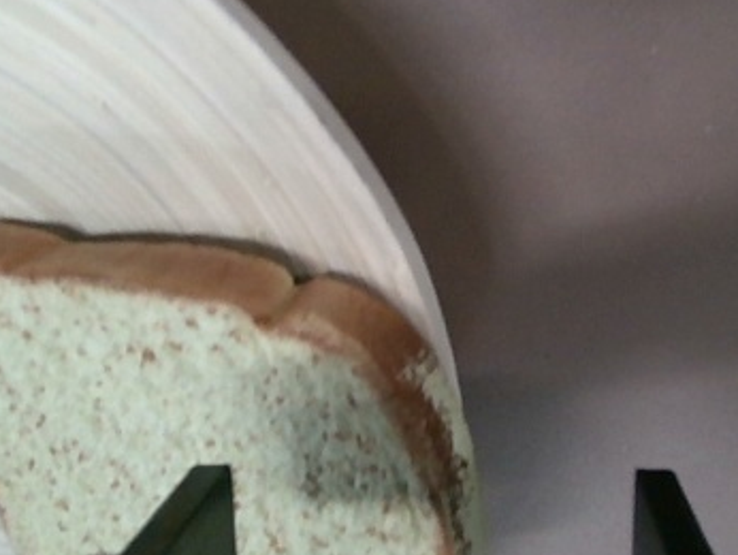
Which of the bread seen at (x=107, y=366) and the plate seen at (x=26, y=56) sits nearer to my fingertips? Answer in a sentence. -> Comparing the bread seen at (x=107, y=366) with the plate seen at (x=26, y=56), the fingertips are nearer to the bread.
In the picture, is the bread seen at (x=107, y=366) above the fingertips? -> Yes.
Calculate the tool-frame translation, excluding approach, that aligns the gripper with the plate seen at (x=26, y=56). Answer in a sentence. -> To line the gripper up with the plate seen at (x=26, y=56) in its own frame, it should move 0.083 m to the left and 0.087 m up.
